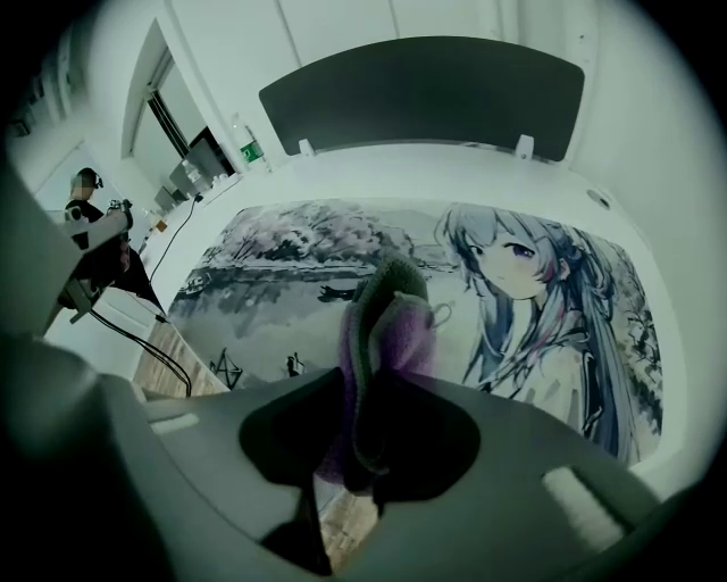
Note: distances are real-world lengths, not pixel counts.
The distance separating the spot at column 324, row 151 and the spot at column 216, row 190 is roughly 51 centimetres.
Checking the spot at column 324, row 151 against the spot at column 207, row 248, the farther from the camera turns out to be the spot at column 324, row 151.
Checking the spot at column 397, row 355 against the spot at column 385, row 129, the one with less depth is the spot at column 397, row 355.
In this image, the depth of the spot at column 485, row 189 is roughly 21 centimetres.
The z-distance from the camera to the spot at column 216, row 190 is 54 centimetres.
